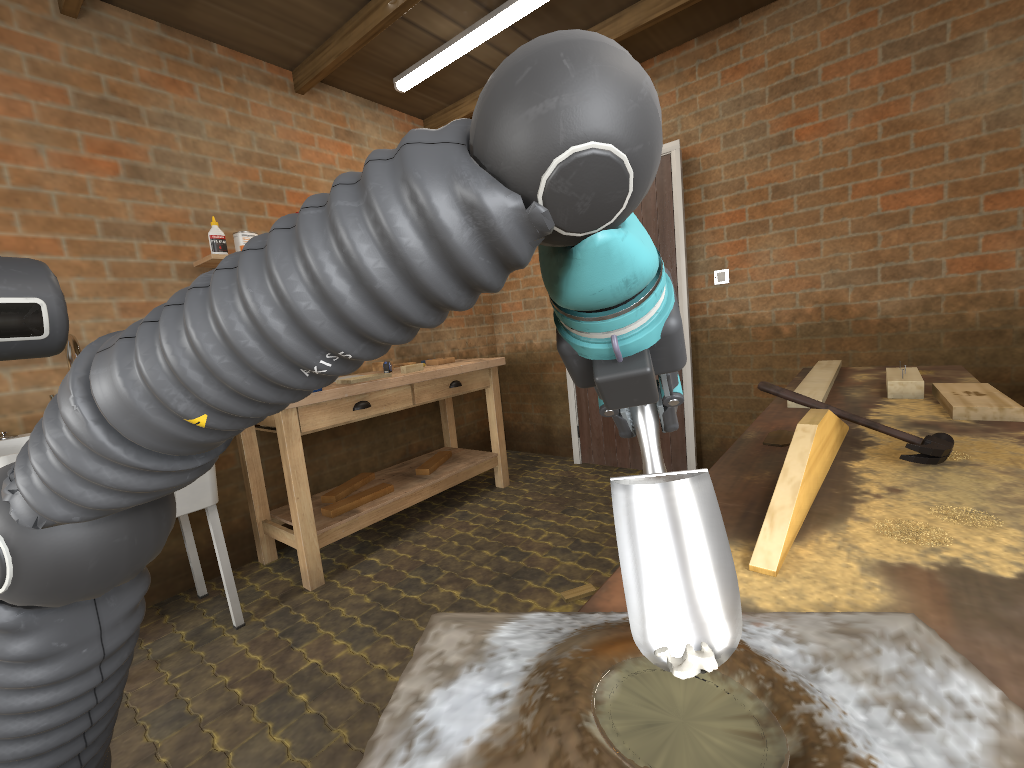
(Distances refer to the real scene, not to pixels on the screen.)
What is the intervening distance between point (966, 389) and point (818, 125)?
1903 millimetres

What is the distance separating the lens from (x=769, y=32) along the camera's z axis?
7.829 feet

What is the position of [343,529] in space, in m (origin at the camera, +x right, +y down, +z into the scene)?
(-0.807, 0.696, 2.176)

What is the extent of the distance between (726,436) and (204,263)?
3001 millimetres

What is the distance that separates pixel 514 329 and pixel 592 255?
11.747ft

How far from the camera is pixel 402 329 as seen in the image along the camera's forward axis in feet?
0.706

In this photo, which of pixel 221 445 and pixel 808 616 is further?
pixel 808 616

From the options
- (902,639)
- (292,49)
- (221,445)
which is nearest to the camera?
(221,445)

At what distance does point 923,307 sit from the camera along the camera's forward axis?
219.0 centimetres

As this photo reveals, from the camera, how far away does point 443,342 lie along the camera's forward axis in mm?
3421

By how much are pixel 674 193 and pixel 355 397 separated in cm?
215.4

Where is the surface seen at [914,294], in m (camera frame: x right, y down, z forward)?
(1.950, -0.434, 2.203)

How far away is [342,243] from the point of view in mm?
183

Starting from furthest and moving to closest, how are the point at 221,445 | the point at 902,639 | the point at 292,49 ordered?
the point at 292,49 > the point at 902,639 > the point at 221,445

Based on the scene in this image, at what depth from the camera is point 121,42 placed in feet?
6.434

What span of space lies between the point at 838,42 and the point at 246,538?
386.8 centimetres

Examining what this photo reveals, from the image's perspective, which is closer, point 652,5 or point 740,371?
point 652,5

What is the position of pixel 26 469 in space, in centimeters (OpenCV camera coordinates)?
(-27.1, 4.8, 25.3)

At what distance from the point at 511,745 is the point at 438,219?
0.333 m

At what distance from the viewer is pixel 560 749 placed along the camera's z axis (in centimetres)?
28.6

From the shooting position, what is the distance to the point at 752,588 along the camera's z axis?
0.452 meters

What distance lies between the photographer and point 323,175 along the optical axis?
2677mm

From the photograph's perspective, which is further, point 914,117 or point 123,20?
point 914,117
